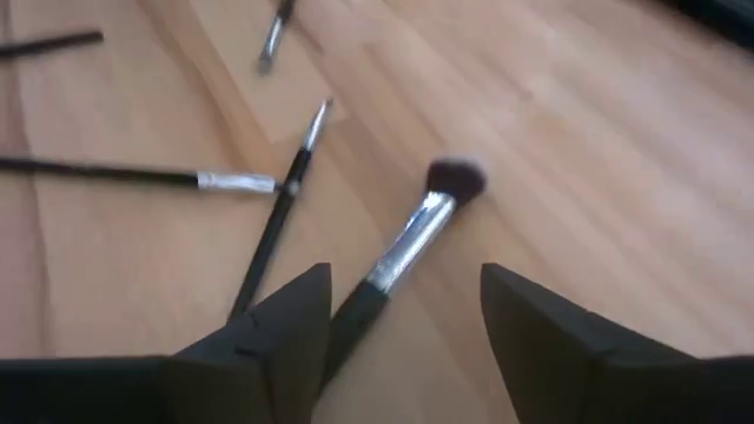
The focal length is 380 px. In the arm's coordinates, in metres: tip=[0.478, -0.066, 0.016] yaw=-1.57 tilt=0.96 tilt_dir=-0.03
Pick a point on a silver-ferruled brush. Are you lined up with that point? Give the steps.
Silver-ferruled brush: at (415, 240)
Going straight down, the gripper lands at: (399, 316)
Error right in the image ≈ 0.006 m
Error up in the image ≈ 0.026 m
Image right, in the arm's axes = (cos(yaw), sin(yaw)) = (cos(-1.57), sin(-1.57)) = (0.001, -1.000)
Image up, in the arm's axes = (-sin(yaw), cos(yaw)) = (1.000, 0.001)
Move = error right · image right + error up · image up = 0.006 · (0.001, -1.000) + 0.026 · (1.000, 0.001) = (0.026, -0.006) m
Goal = tip + move = (0.478, -0.066) + (0.026, -0.006) = (0.504, -0.072) m
Distance to move = √(0.026² + (-0.006)²) = 0.027 m
Lined up (within 0.02 m)? 0.027 ≥ 0.02, so no
